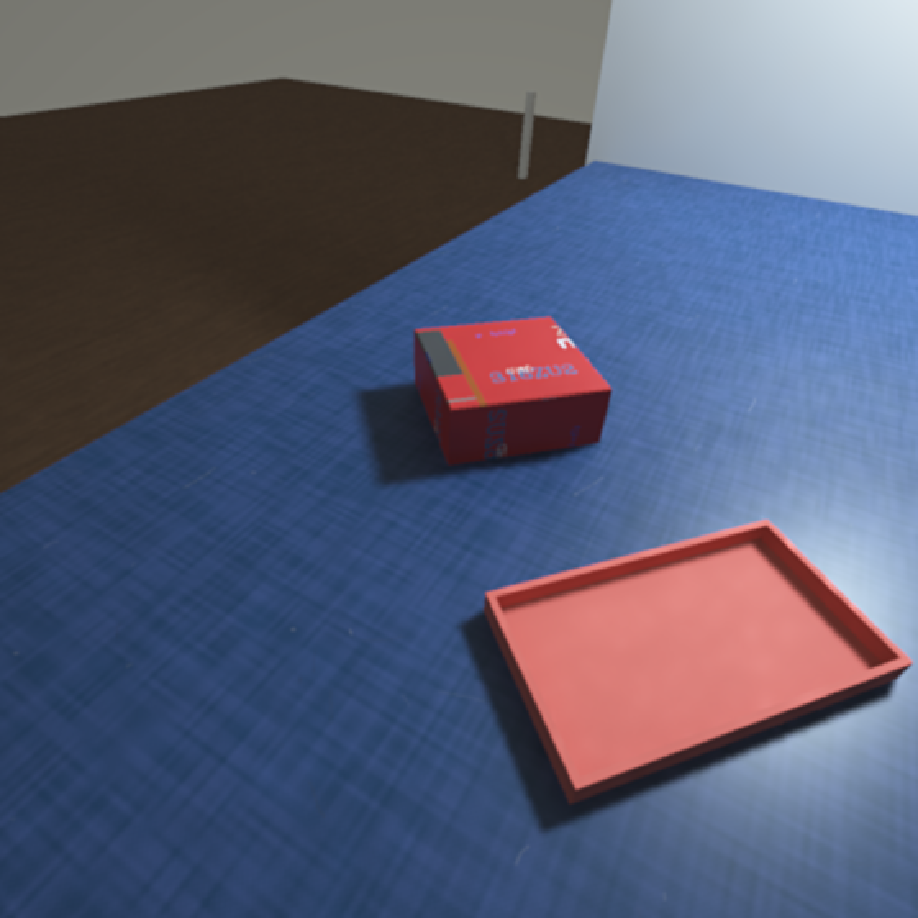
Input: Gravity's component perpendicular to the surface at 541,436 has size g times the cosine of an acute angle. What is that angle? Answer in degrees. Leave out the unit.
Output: 90
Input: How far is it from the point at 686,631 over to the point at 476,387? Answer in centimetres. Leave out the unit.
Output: 14.3
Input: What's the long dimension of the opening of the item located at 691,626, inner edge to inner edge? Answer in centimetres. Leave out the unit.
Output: 12.8
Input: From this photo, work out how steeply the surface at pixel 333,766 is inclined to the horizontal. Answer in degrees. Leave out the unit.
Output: 0
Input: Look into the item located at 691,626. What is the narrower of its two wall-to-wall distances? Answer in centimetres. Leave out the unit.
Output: 6.8
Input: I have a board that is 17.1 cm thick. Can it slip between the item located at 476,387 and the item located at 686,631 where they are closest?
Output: No
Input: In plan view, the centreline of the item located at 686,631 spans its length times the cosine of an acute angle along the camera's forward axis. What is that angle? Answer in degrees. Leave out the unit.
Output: 69
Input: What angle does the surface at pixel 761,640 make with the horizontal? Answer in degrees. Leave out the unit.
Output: 0
